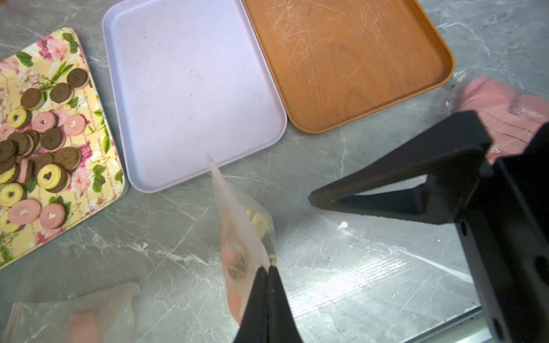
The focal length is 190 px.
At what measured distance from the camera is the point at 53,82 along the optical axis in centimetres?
30.4

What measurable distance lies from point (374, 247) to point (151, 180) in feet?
0.954

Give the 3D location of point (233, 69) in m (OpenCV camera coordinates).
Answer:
(-0.052, -0.136, 0.282)

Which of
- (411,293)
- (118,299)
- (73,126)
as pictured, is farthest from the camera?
(73,126)

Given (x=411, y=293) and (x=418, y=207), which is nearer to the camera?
(x=418, y=207)

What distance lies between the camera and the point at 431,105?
24.8cm

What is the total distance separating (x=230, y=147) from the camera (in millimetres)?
259

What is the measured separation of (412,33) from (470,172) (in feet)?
0.920

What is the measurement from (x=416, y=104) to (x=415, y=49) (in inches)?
2.99

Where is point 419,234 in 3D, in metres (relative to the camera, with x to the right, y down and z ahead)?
(0.174, 0.071, 0.220)

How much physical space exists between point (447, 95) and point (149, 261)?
42.7 cm

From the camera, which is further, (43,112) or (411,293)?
(43,112)

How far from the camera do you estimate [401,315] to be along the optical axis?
207 mm

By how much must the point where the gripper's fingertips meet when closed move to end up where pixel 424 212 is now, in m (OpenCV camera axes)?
(0.090, -0.027, 0.016)

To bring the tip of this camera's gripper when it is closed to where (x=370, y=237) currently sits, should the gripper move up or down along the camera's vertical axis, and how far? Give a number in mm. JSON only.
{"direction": "down", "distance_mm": 25}

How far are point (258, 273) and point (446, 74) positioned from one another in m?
0.326

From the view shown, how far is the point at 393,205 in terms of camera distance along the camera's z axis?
4.64 inches

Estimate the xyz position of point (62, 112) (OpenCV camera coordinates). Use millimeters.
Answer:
(-312, -79, 290)

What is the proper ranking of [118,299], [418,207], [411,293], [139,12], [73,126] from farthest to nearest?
1. [139,12]
2. [73,126]
3. [118,299]
4. [411,293]
5. [418,207]

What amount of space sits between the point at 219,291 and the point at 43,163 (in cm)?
29.0

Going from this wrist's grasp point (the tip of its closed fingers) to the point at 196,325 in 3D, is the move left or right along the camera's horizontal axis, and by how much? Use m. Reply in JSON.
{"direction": "left", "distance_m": 0.083}

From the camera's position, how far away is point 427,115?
246mm

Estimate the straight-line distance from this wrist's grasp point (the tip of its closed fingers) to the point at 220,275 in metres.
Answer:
0.163

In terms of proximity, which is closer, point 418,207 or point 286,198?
point 418,207

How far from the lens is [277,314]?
0.214 feet

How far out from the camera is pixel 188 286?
0.758ft

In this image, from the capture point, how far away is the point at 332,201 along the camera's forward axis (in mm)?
120
